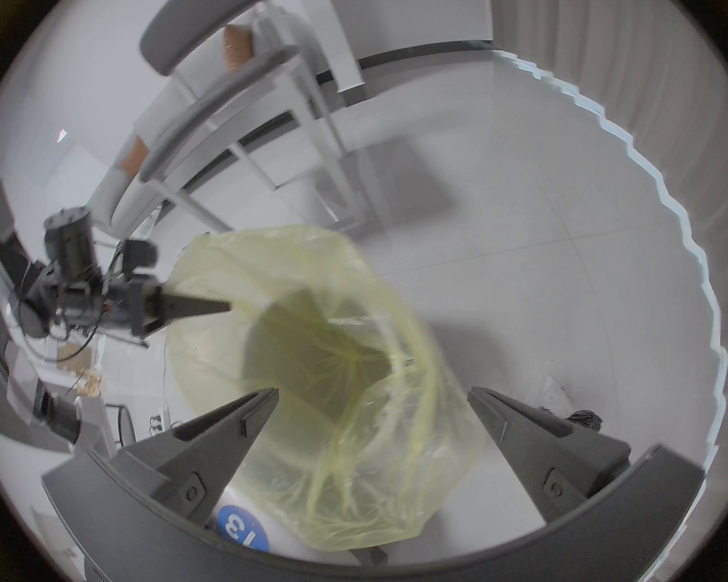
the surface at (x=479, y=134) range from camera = 55.8 cm.
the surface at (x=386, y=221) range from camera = 54.7 cm.
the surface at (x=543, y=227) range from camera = 40.0 cm.
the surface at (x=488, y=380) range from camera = 35.1 cm.
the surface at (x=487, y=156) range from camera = 51.6 cm.
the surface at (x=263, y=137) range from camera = 109.2 cm.
